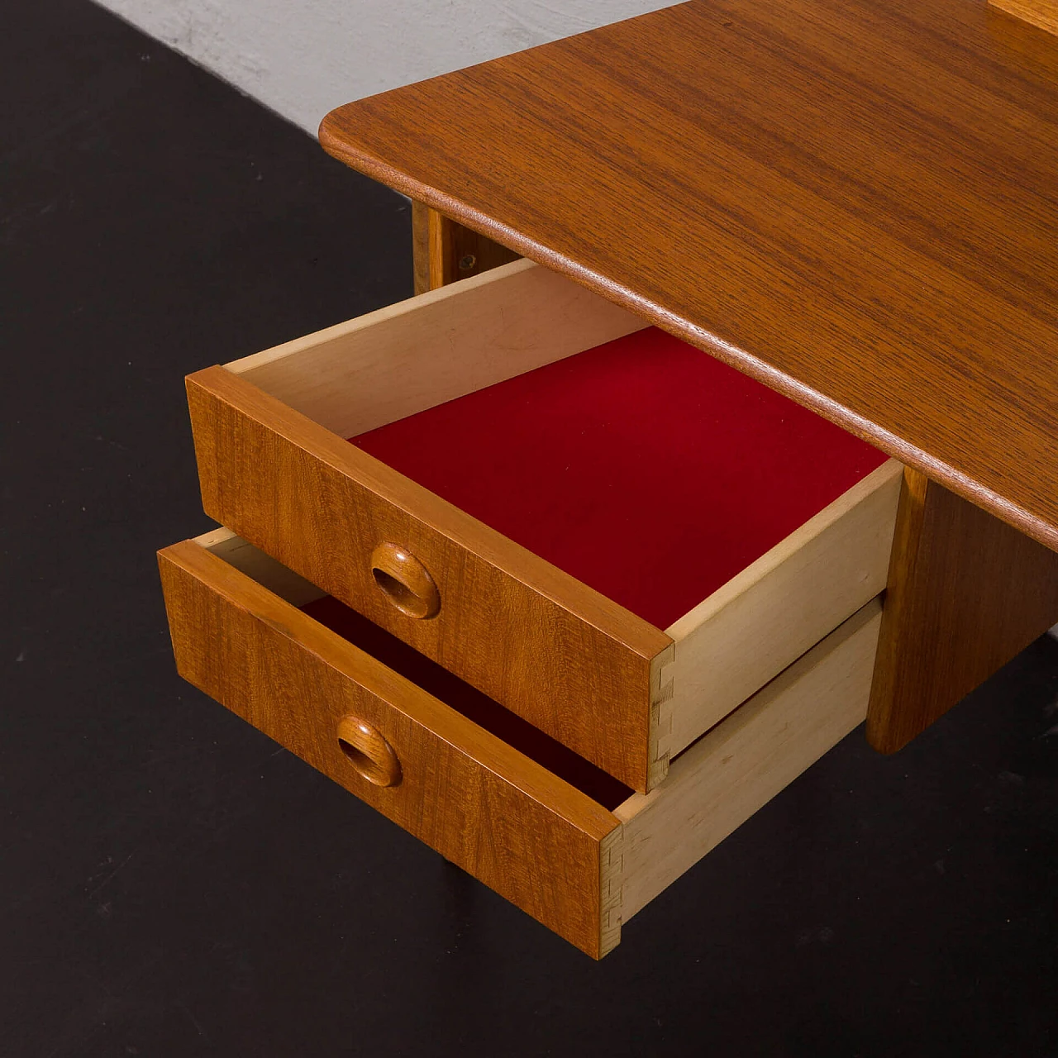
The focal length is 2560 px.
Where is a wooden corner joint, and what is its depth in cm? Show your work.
Pixel: (660, 715)
Opposite edges: (653, 788), (669, 643)
Apparent size = √((669 - 653)² + (788 - 643)²) = 146 px
Actual size ≈ 7.7 cm
Depth = focal length · actual size / apparent size = 2560 · 7.7 / 146 = 135.0 cm
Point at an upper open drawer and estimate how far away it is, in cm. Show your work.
Pixel: (552, 505)
Opposite edges: (188, 388), (875, 595)
Apparent size = √((875 - 188)² + (595 - 388)²) = 718 px
Actual size ≈ 43.3 cm
Depth = focal length · actual size / apparent size = 2560 · 43.3 / 718 = 154.4 cm
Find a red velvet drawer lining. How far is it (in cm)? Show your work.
Pixel: (631, 467)
Opposite edges: (351, 441), (876, 467)
Apparent size = √((876 - 351)² + (467 - 441)²) = 526 px
Actual size ≈ 33.4 cm
Depth = focal length · actual size / apparent size = 2560 · 33.4 / 526 = 162.6 cm
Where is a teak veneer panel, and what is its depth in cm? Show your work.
Pixel: (422, 734)
Opposite edges: (159, 563), (619, 928)
Apparent size = √((619 - 159)² + (928 - 563)²) = 587 px
Actual size ≈ 32.9 cm
Depth = focal length · actual size / apparent size = 2560 · 32.9 / 587 = 143.5 cm
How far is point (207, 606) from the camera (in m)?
1.509
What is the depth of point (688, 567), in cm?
156.0
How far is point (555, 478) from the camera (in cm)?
161.7
